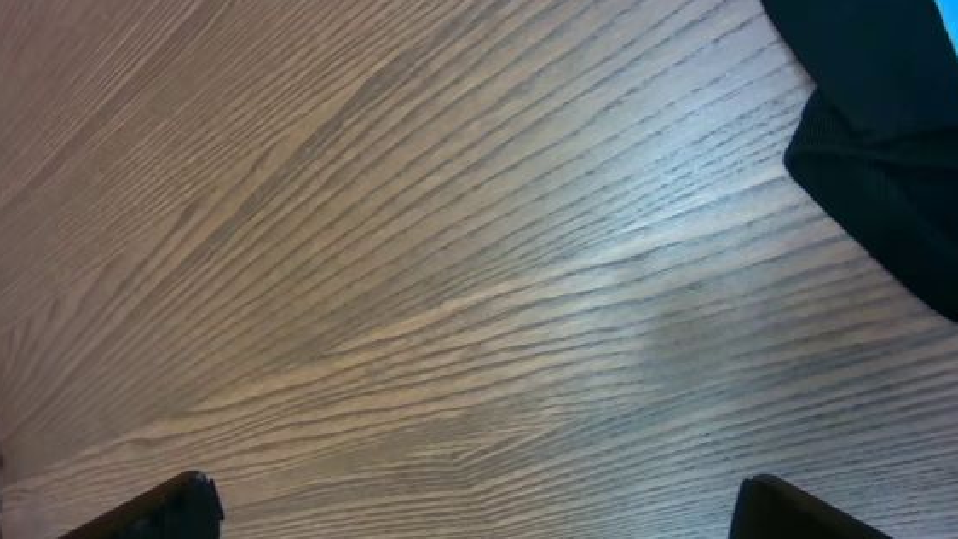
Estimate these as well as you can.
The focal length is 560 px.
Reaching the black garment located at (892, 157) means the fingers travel 13.4 cm right, 3.9 cm up and 10.9 cm forward.
